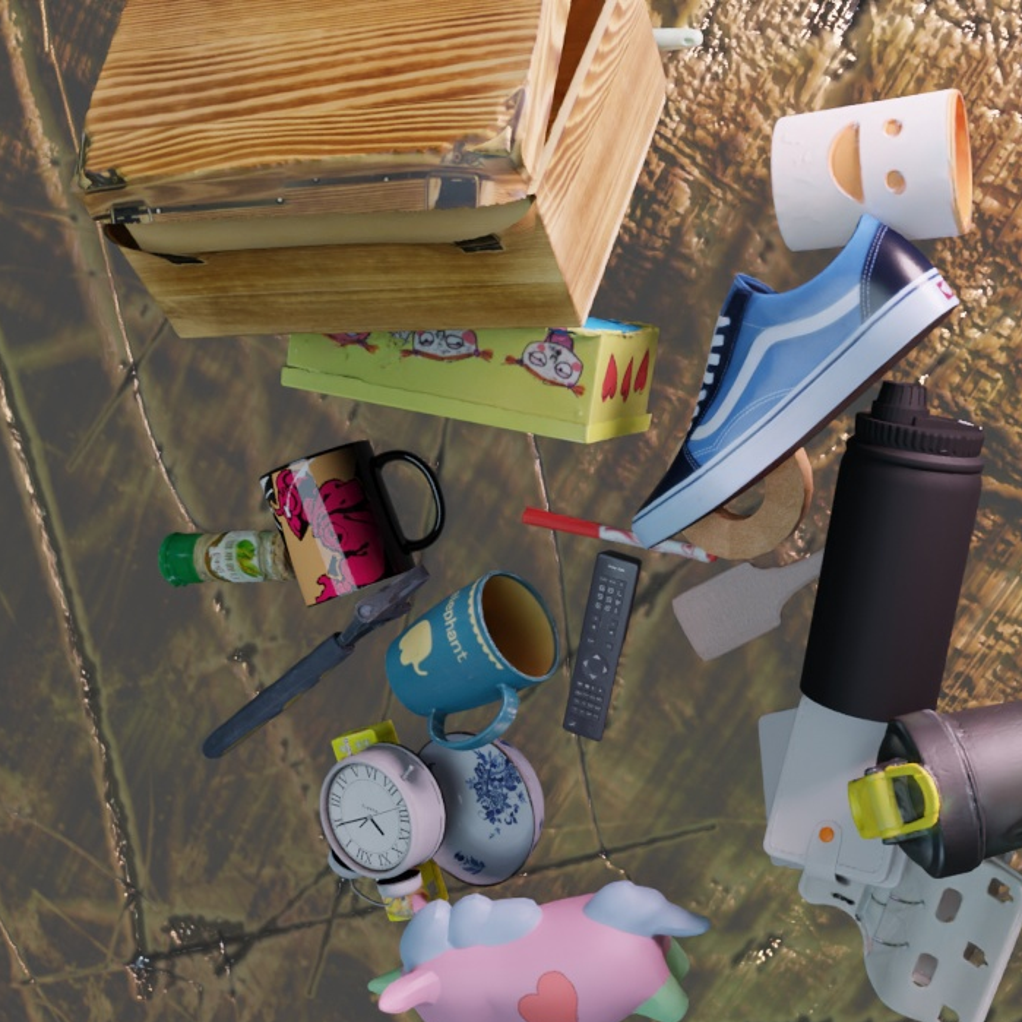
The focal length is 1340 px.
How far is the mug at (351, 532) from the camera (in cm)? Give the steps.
Endpoints: (282, 540), (439, 480)
Real size ≈ 12.0 cm
Size in pixels = √((439 − 282)² + (540 − 480)²) = 168 px
Depth = focal length × real size / size in pixels = 1340 × 12.0 / 168 = 95.7 cm
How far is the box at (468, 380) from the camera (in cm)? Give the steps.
Endpoints: (280, 380), (651, 380)
Real size ≈ 24.4 cm
Size in pixels = 651 − 280 = 371 px
Depth = focal length × real size / size in pixels = 1340 × 24.4 / 371 = 88.1 cm
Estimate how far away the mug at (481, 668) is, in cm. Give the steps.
Endpoints: (408, 709), (541, 597)
Real size ≈ 12.1 cm
Size in pixels = √((541 − 408)² + (709 − 597)²) = 174 px
Depth = focal length × real size / size in pixels = 1340 × 12.1 / 174 = 93.2 cm
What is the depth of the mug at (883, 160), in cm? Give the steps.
Endpoints: (770, 169), (971, 169)
Real size ≈ 11.9 cm
Size in pixels = 971 − 770 = 201 px
Depth = focal length × real size / size in pixels = 1340 × 11.9 / 201 = 79.3 cm
